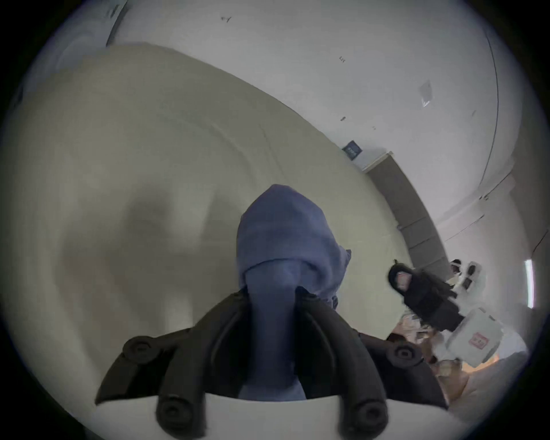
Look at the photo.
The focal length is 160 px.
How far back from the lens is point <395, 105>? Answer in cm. 79.5
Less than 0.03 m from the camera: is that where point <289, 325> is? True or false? False
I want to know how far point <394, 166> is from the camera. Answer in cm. 110.5
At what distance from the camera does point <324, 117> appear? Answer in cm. 92.5
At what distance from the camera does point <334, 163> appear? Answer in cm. 65.8
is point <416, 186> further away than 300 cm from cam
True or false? False
